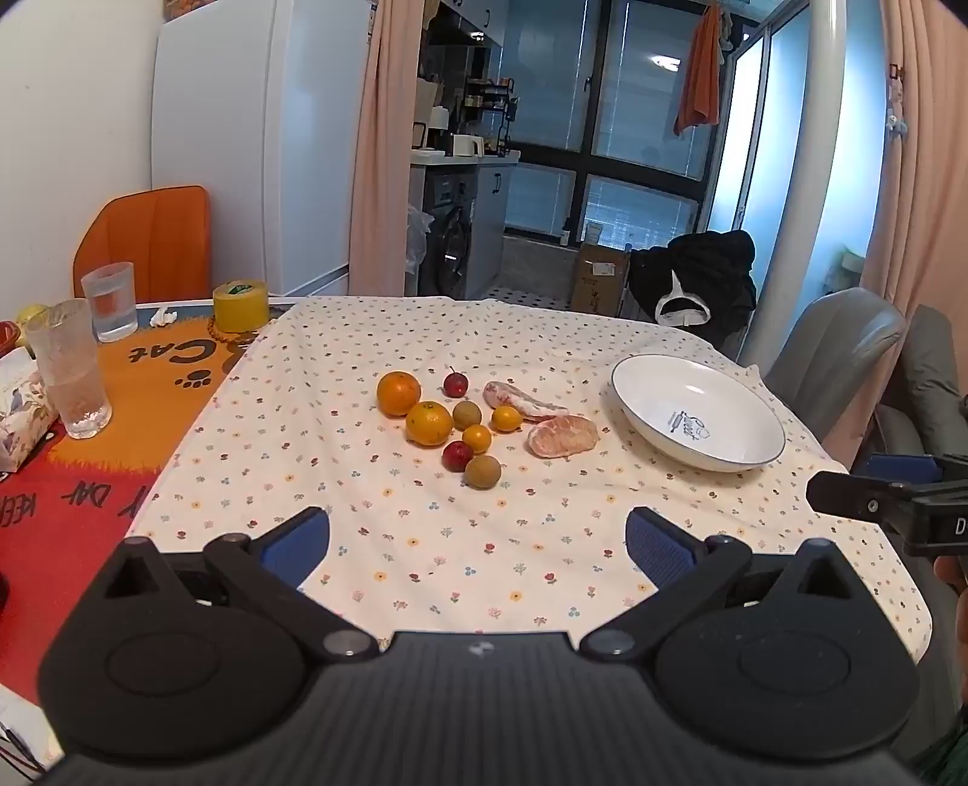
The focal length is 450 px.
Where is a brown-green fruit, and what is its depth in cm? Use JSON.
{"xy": [482, 473], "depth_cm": 34.5}
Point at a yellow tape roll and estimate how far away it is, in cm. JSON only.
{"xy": [240, 301], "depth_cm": 51.9}
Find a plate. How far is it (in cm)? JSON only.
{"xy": [700, 416], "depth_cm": 47.7}
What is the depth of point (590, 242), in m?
2.75
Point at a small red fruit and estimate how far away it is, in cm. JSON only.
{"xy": [458, 451], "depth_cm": 36.2}
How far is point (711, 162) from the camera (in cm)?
222.0
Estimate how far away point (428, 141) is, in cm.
196.7
